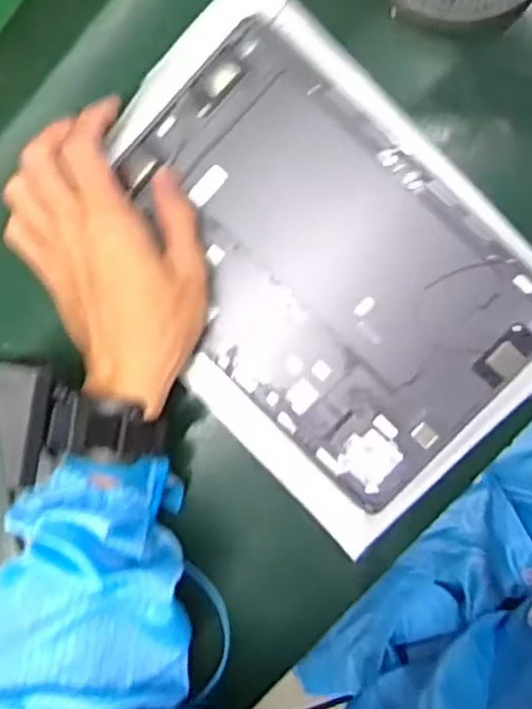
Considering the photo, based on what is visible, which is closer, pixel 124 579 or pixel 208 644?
pixel 124 579

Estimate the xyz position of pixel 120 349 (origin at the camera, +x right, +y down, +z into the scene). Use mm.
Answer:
(-78, -3, 380)

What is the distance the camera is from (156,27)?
41.1 centimetres

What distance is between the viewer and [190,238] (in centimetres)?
39.5

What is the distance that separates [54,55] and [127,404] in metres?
0.214

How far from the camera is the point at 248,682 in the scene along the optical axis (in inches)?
17.55

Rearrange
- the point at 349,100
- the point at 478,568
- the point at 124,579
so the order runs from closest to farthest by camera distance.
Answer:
1. the point at 124,579
2. the point at 349,100
3. the point at 478,568

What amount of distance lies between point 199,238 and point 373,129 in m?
0.119

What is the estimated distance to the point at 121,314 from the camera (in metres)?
0.378

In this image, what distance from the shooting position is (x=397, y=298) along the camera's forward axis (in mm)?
409

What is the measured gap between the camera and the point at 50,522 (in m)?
0.345

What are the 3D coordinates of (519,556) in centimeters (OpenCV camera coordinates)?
(18.1, 14.3, 49.8)

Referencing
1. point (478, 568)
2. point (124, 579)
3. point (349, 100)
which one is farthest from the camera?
point (478, 568)

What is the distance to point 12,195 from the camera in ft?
1.272

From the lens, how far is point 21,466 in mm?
388

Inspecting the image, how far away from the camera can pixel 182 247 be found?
39.2 cm

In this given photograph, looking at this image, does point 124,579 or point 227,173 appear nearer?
point 124,579

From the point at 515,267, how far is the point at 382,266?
0.075 m

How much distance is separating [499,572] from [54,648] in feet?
1.019

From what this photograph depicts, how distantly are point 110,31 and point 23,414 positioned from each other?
0.747 feet

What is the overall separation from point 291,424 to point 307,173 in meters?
0.148

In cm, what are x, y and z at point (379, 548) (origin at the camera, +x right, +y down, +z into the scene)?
(6.9, 11.7, 42.4)

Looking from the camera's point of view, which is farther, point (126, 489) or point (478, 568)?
point (478, 568)
